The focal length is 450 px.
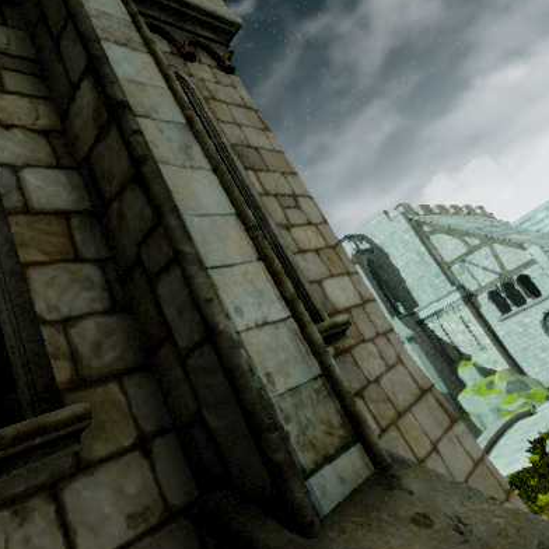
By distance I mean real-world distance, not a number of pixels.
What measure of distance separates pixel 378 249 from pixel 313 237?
31107 millimetres

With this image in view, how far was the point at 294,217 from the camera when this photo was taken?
3667 millimetres

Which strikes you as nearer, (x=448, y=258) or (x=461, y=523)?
(x=461, y=523)

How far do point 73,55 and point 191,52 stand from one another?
175 cm

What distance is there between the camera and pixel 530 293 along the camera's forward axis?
40598mm

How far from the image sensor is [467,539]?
1.70 metres

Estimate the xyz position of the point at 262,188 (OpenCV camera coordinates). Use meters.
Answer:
(-0.11, -0.71, 3.59)

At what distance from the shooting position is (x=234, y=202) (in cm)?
239

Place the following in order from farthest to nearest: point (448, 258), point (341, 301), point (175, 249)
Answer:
point (448, 258)
point (341, 301)
point (175, 249)

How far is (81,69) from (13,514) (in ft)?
6.86

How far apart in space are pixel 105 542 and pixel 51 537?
7.5 inches

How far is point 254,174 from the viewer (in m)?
3.62

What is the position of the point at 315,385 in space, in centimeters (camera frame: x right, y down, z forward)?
(17, 48, 208)

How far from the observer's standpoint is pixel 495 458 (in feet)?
59.3

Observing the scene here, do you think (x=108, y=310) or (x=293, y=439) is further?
(x=108, y=310)

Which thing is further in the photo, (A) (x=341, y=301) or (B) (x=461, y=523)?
(A) (x=341, y=301)

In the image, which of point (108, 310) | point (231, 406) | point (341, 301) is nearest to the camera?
point (231, 406)

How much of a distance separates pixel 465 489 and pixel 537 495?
35.0ft

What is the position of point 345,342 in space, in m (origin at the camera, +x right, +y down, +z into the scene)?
(0.47, 0.45, 3.19)

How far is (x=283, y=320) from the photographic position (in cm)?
217

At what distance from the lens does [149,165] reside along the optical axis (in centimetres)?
206

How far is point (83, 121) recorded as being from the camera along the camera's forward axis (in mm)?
2335

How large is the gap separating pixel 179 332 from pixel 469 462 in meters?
2.42
